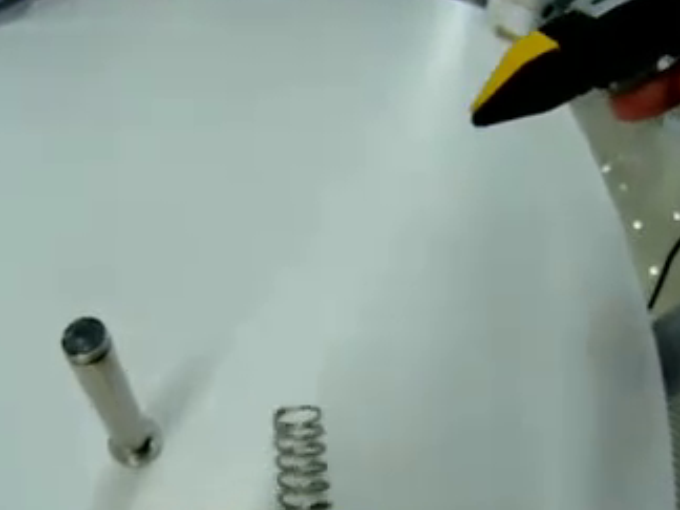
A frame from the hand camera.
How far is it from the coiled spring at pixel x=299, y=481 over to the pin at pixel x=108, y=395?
I'd say 65 millimeters.
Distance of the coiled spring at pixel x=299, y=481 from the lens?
Somewhere near 124 millimeters.
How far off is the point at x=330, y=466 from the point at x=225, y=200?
Roughly 146 millimeters in a straight line.
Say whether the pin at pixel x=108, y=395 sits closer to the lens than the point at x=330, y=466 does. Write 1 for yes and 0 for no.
1
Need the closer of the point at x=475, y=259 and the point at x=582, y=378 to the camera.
It's the point at x=582, y=378.
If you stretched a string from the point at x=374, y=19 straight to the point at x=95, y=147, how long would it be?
Around 577 millimeters, point to point.
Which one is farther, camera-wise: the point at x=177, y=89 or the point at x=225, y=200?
It's the point at x=177, y=89.
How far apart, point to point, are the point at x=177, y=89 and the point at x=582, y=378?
Straight line: 345 millimeters.
